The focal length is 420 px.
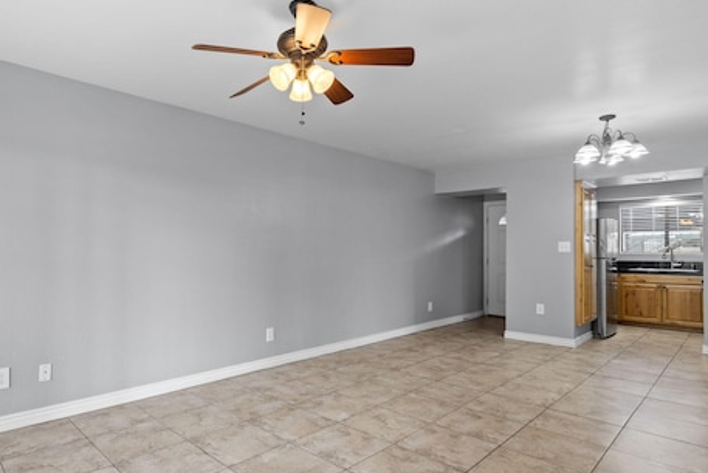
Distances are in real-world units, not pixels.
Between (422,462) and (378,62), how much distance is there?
216 centimetres

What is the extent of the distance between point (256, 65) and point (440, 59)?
121 cm

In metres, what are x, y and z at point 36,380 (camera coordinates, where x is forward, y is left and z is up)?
(2.57, 2.22, -1.01)

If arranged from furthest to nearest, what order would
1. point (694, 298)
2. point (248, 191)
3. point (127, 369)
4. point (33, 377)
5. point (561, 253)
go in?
1. point (694, 298)
2. point (561, 253)
3. point (248, 191)
4. point (127, 369)
5. point (33, 377)

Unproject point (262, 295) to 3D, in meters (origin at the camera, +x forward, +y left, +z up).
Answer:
(4.10, 0.95, -0.61)

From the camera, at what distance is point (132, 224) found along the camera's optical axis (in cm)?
313

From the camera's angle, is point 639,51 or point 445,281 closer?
point 639,51

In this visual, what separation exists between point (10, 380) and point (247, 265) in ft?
6.82

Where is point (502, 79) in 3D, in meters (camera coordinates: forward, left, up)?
(3.25, -1.03, 1.11)

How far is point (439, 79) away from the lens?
3.19 meters

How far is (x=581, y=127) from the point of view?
450 cm

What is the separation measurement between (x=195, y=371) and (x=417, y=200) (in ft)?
13.3

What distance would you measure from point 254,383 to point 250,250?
127 centimetres

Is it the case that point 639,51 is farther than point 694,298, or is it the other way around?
point 694,298

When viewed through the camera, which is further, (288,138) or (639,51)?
(288,138)

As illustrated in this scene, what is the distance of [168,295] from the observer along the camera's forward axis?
10.9 feet

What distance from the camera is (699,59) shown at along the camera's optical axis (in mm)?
3026

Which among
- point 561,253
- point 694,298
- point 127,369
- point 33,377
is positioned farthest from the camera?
point 694,298

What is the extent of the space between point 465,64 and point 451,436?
2450 millimetres

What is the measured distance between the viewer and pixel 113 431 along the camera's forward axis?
8.21ft

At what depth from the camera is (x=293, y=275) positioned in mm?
4437

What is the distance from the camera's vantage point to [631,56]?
2948 mm

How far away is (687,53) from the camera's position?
293 cm
